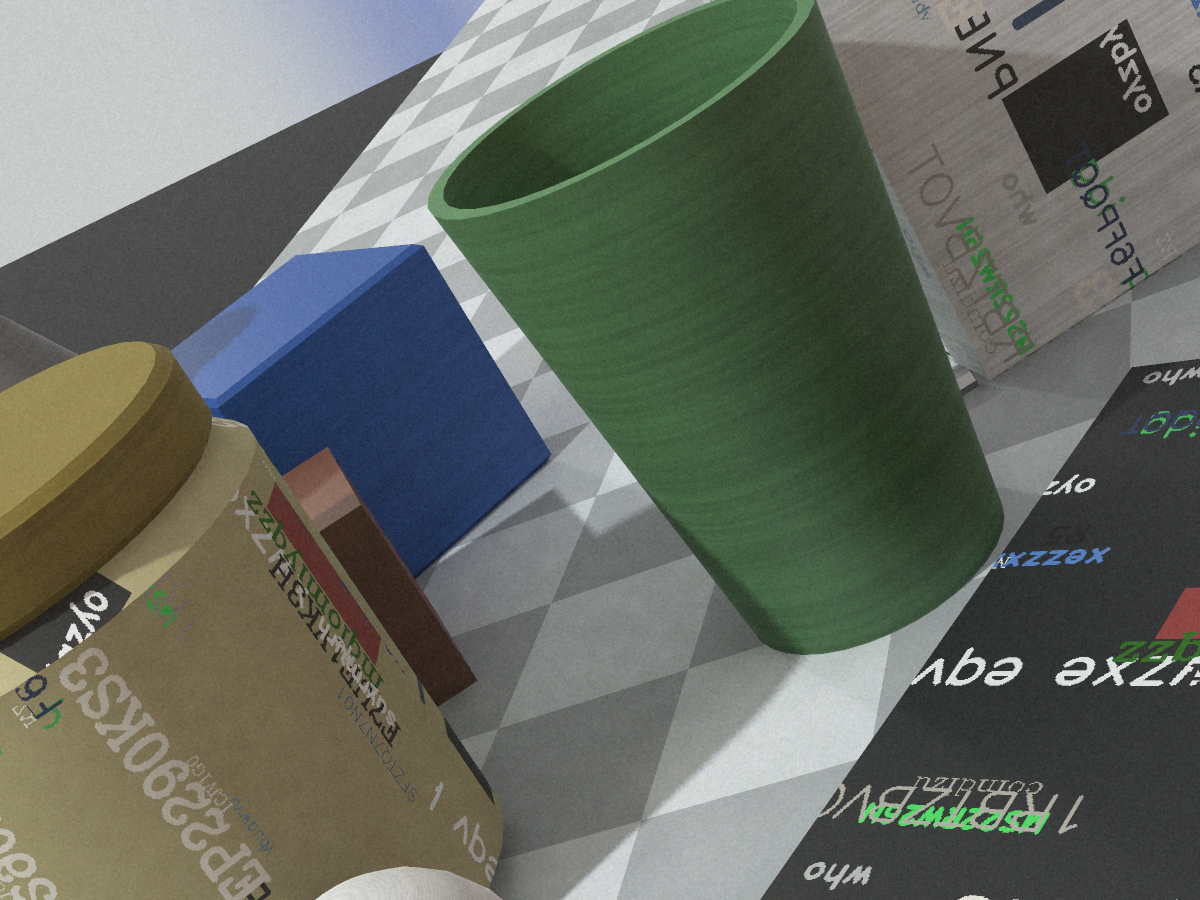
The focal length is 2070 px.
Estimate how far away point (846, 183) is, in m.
0.327
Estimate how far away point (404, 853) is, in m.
0.324
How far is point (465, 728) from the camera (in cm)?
40.3
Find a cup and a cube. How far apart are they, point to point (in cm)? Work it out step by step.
Cup: pixel (739, 317), depth ≈ 32.2 cm
Cube: pixel (372, 390), depth ≈ 46.9 cm
Offset across the image ≈ 7.4 cm
Depth offset = 46.9 - 32.2 = 14.7 cm
Total distance = √(offset across the image² + depth offset²) = √(7.4² + 14.7²) = 16.5 cm
